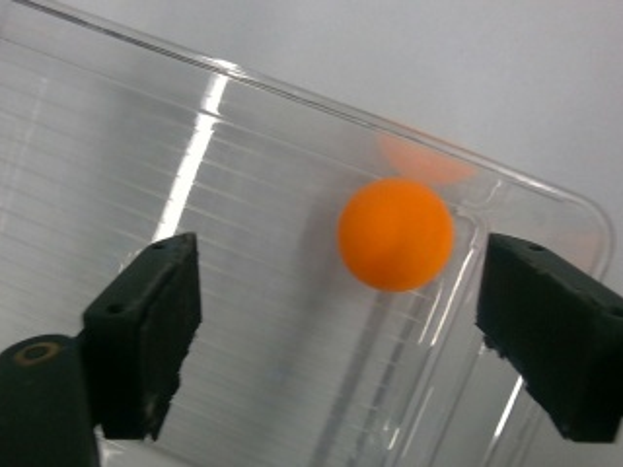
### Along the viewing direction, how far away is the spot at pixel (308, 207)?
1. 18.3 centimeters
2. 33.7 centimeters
1. 18.3 centimeters

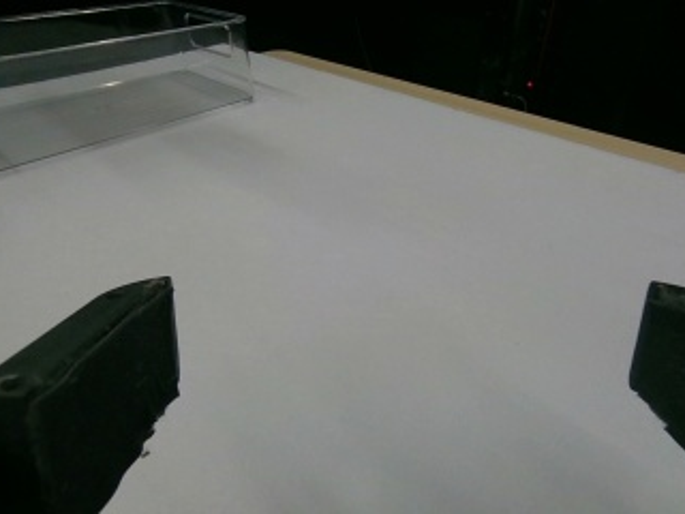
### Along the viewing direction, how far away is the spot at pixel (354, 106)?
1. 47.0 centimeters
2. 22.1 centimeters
1. 47.0 centimeters

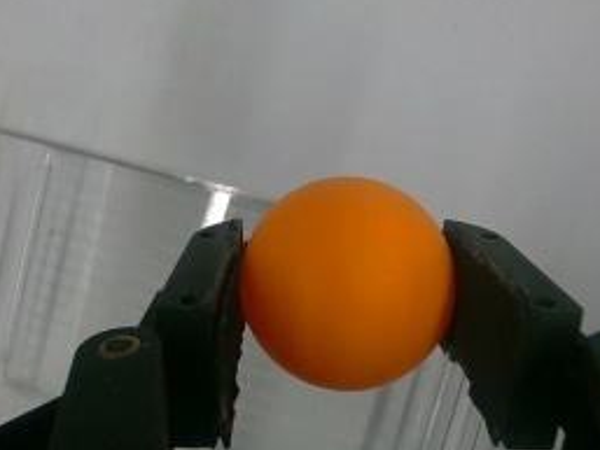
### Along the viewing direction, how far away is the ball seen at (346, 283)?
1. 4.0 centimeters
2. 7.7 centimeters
2. 7.7 centimeters

